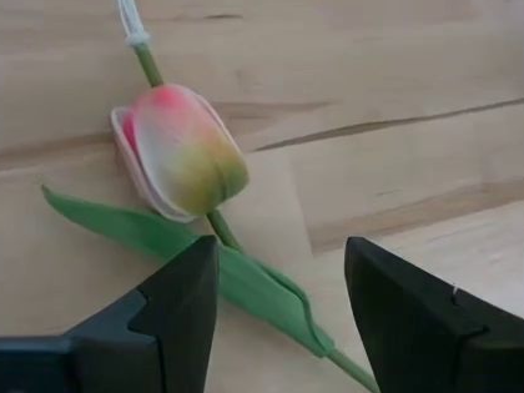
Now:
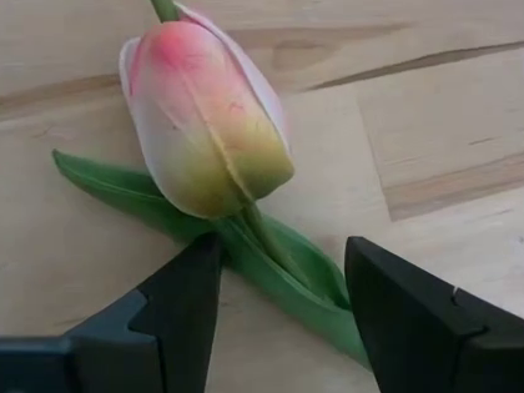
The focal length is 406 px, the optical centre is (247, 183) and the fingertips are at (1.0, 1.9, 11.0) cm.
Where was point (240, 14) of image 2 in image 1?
[202, 90]
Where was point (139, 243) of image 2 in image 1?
[113, 264]
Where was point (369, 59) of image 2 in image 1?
[301, 128]
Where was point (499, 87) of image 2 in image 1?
[398, 152]
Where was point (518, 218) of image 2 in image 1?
[410, 253]
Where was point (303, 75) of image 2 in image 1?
[250, 139]
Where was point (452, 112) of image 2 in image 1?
[362, 171]
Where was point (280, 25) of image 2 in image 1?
[232, 100]
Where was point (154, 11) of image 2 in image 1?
[146, 80]
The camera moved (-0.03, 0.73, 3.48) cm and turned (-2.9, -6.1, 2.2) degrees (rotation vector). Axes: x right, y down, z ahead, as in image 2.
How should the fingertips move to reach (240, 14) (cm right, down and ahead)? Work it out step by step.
Same point in image 1: (202, 90)
Lens distortion: small
Corrected for the turn = (202, 90) rotated by (2.9, 6.1, -2.2) degrees = (241, 70)
Disparity in y = 70 - 14 = 56 px
Pixels from centre = 70 - 183 = -113 px
Depth = (focal length × move down - pixels from centre × move ahead) / disparity = (406 × 0.73 - (-113) × 3.48) / 56 = (296.38 - (-393.24)) / 56 = 689.62 / 56 = 12.3 cm
Right of the camera = (x - centre x) × depth / focal length = (240 - 247) × 12.3 / 406 = -0.2 cm
Down from the camera = (y - centre y) × depth / focal length = (14 - 183) × 12.3 / 406 = -5.1 cm
From the fingertips = (right, down, depth) - fingertips = (-0.2, -5.1, 12.3) - (1.0, 1.9, 11.0) = (-1.2, -7.0, 1.3) cm
Would the fingertips close on that exact spot? no
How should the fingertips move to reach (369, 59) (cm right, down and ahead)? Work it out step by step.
Same point in image 1: (301, 128)
Lens distortion: small
Corrected for the turn = (301, 128) rotated by (2.9, 6.1, -2.2) degrees = (344, 103)
Disparity in y = 103 - 59 = 44 px
Pixels from centre = 103 - 183 = -80 px
Depth = (focal length × move down - pixels from centre × move ahead) / disparity = (406 × 0.73 - (-80) × 3.48) / 44 = (296.38 - (-278.4)) / 44 = 574.78 / 44 = 13.1 cm
Right of the camera = (x - centre x) × depth / focal length = (369 - 247) × 13.1 / 406 = 3.9 cm
Down from the camera = (y - centre y) × depth / focal length = (59 - 183) × 13.1 / 406 = -4.0 cm
From the fingertips = (right, down, depth) - fingertips = (3.9, -4.0, 13.1) - (1.0, 1.9, 11.0) = (2.9, -5.9, 2.1) cm
Would the fingertips close on that exact spot? no
